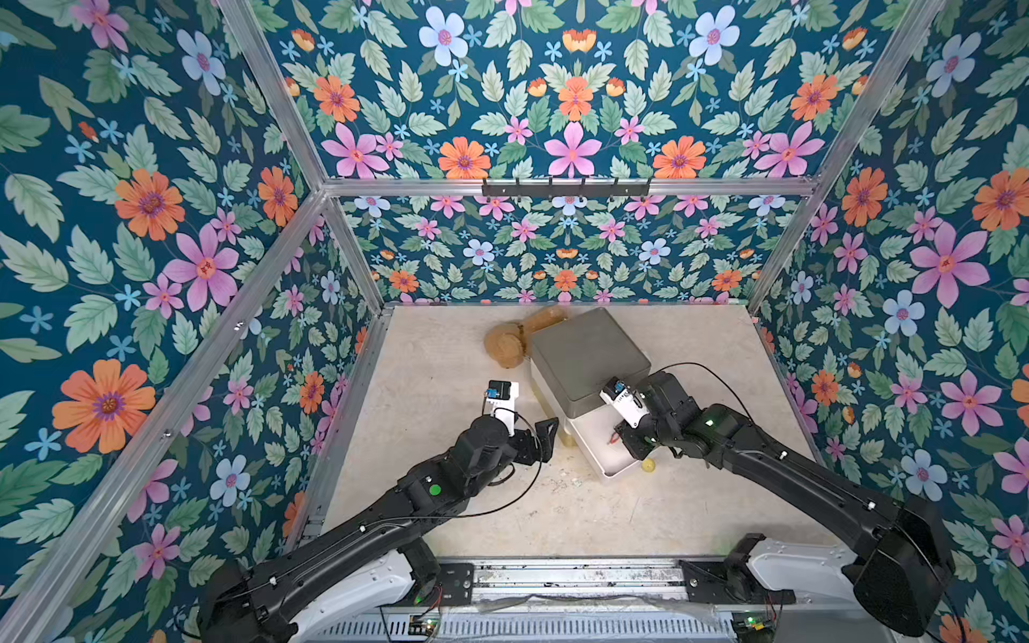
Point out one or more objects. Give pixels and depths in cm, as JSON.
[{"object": "brown plush teddy bear", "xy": [509, 343], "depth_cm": 99.3}, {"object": "aluminium front rail", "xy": [527, 600], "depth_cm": 73.6}]
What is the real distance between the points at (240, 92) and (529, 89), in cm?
53.9
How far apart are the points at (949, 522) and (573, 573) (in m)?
0.659
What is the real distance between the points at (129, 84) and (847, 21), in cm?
115.9
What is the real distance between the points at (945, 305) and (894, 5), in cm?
54.5
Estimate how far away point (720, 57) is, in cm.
75.7
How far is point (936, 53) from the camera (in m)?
0.688
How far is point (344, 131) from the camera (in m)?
0.865
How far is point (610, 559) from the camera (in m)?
0.796
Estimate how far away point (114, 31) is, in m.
0.521
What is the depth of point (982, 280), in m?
0.610
